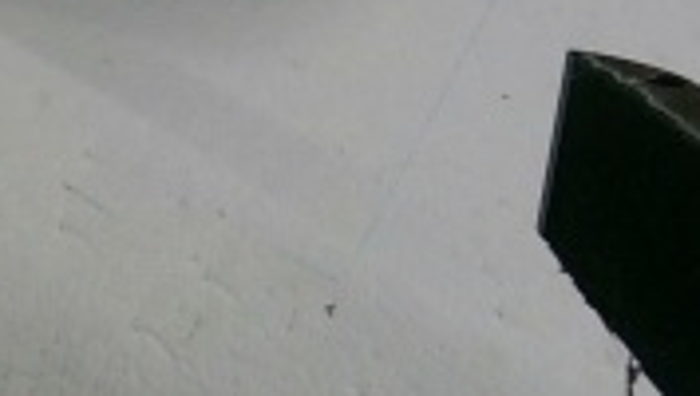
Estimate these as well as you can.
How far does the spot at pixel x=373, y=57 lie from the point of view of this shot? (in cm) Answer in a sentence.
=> In camera coordinates, the spot at pixel x=373, y=57 has a depth of 24.2 cm.
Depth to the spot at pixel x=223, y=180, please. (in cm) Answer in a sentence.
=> Seen from the camera, the spot at pixel x=223, y=180 lies at a depth of 20.3 cm.
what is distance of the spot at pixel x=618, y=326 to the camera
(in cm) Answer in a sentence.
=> The distance between the lens and the spot at pixel x=618, y=326 is 10.4 cm.
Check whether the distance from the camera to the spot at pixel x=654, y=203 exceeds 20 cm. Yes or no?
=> No.
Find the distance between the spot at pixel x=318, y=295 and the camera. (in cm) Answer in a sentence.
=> Relative to the camera, the spot at pixel x=318, y=295 sits at a depth of 19.0 cm.
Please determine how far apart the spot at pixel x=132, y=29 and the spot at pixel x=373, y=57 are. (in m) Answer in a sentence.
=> The spot at pixel x=132, y=29 and the spot at pixel x=373, y=57 sit about 0.067 m from each other.
